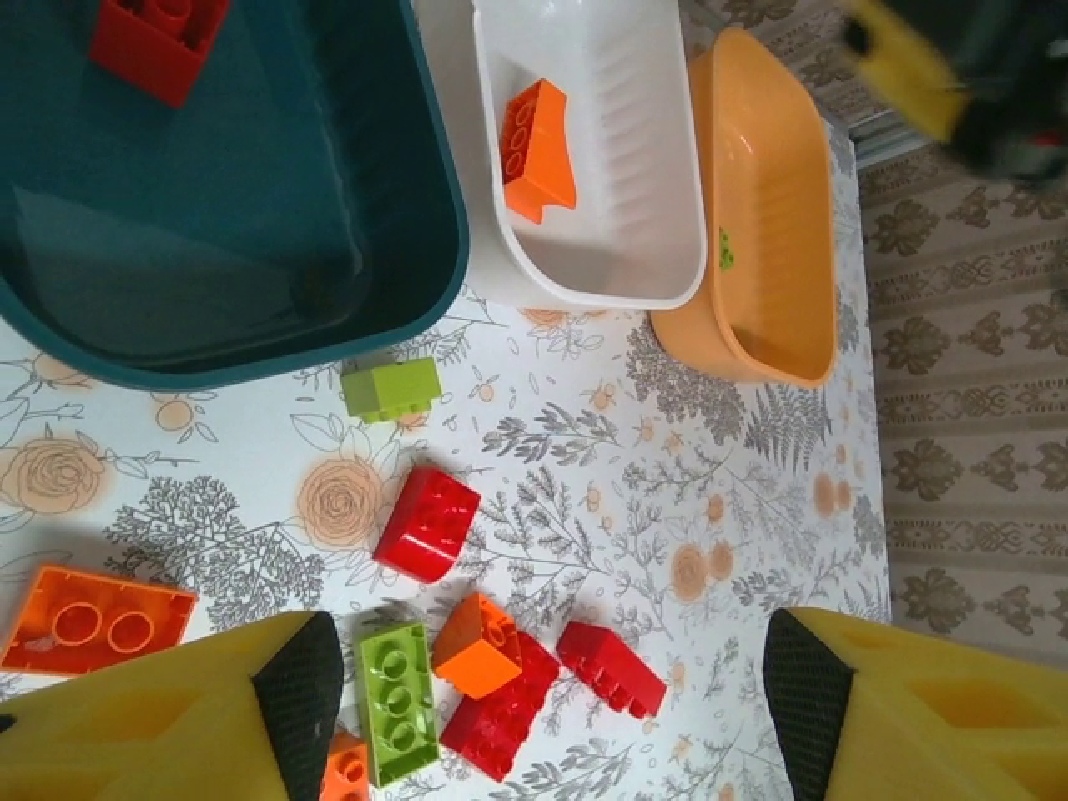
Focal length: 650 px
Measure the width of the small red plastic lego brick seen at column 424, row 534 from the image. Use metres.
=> 0.035 meters.
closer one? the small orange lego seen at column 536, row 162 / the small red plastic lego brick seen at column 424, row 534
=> The small red plastic lego brick.
